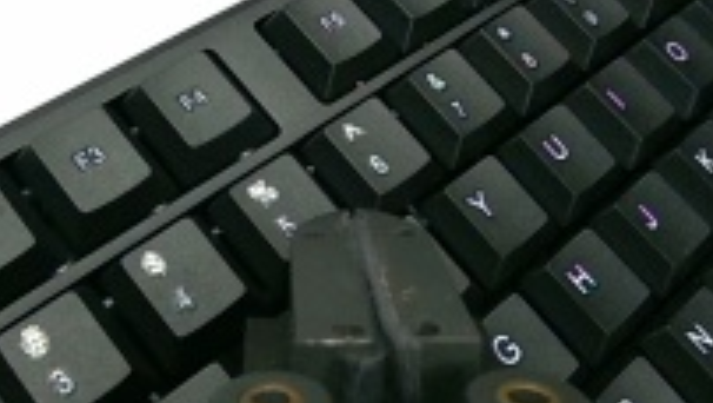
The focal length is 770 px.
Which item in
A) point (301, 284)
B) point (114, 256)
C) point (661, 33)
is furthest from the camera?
point (661, 33)

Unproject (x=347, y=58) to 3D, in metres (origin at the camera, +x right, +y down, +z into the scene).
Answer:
(-0.002, -0.024, 0.128)

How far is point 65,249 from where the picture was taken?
0.11 metres

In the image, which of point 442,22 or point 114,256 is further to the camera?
point 442,22

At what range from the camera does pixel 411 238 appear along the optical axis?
3.66 inches

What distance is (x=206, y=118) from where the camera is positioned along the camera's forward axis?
0.380 ft

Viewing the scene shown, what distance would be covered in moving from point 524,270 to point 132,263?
6.1cm

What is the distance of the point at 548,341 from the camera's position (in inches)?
4.56

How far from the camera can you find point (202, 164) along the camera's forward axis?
0.11 meters

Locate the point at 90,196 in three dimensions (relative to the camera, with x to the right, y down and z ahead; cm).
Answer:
(-3.8, -0.1, 10.5)

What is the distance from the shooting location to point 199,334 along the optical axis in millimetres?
102

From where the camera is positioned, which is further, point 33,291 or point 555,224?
point 555,224

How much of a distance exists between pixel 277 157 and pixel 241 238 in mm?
16

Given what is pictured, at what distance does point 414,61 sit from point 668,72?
0.162 feet

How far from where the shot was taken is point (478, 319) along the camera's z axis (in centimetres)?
11.8

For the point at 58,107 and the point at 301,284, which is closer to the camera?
the point at 301,284

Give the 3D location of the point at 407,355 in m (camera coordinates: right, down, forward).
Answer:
(0.005, 0.015, 0.074)

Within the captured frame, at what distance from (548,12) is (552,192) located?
37 mm

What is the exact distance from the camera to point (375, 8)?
13.8 cm

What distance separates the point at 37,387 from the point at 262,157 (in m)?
0.05

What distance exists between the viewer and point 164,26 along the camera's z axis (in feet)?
0.49

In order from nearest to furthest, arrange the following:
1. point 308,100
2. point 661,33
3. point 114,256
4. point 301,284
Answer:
point 301,284 < point 114,256 < point 308,100 < point 661,33
